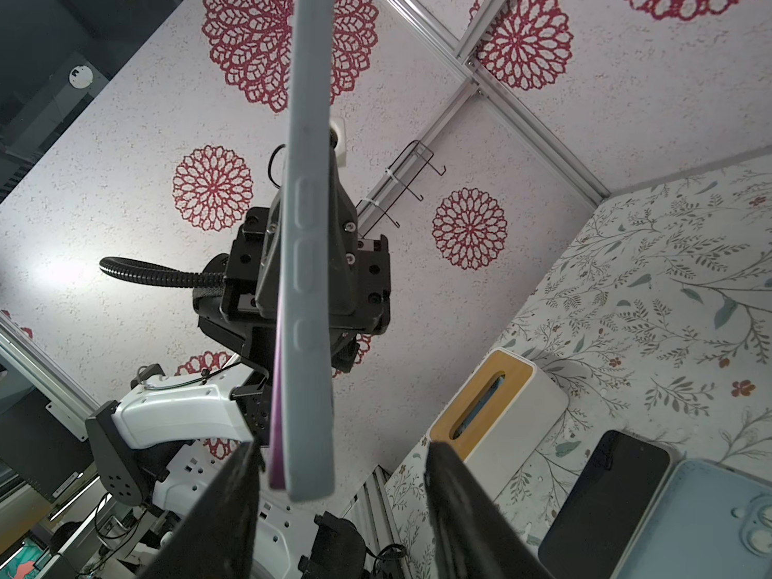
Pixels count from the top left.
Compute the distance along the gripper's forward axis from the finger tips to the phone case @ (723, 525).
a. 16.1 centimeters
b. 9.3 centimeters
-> b
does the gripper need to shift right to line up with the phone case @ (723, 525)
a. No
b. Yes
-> b
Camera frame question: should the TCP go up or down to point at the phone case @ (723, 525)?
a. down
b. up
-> a
